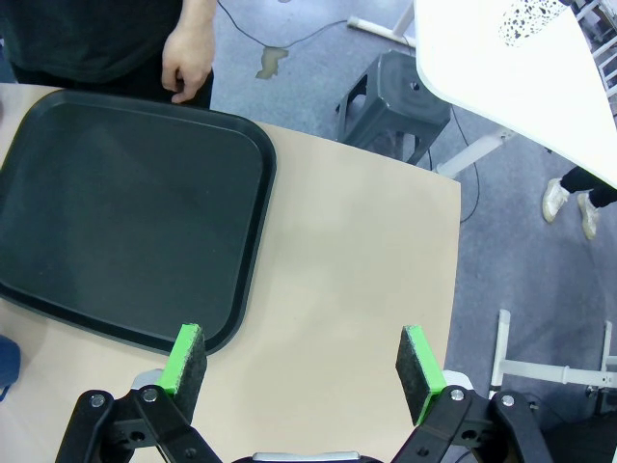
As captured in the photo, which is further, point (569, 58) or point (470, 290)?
point (470, 290)

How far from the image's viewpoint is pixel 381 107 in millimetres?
973

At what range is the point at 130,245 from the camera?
0.336m

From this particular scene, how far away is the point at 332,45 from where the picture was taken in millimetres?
1427

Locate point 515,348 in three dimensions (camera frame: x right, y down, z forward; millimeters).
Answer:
(909, 480, 1303)

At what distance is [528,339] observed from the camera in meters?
1.326

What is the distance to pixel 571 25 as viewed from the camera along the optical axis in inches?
24.50

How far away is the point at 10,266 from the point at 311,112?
1.229 meters

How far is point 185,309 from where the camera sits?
0.337 metres

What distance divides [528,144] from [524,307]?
848 millimetres

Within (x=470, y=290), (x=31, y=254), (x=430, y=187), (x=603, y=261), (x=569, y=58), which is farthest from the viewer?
(x=603, y=261)

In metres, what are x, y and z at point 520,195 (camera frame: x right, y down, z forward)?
(1.009, -0.213, 1.453)

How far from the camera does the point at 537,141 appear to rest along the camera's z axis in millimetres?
507

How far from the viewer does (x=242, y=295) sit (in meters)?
0.343

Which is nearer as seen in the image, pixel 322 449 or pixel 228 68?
pixel 322 449

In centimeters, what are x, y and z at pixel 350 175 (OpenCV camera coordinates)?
(4.9, -7.6, 40.4)

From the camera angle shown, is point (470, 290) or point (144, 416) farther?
point (470, 290)

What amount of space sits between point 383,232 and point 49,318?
397 mm

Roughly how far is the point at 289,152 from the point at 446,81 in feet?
0.919

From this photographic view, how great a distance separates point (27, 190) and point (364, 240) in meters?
0.411

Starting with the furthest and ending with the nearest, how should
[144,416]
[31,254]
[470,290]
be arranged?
[470,290] > [31,254] > [144,416]

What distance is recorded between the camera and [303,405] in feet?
1.139

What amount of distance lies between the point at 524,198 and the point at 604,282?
32.62 inches
